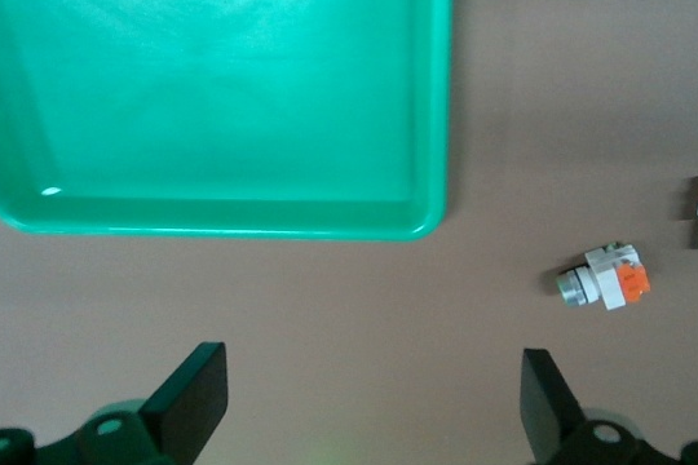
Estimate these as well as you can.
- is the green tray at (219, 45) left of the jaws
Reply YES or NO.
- YES
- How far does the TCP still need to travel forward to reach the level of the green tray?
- Ignoring sideways offset, the green tray is ahead of the fingertips along the gripper's axis by 17.8 cm.
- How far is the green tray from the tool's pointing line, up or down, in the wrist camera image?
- For the arm to point straight at the green tray, its up/down shift in the gripper's own frame is 14.1 cm up.
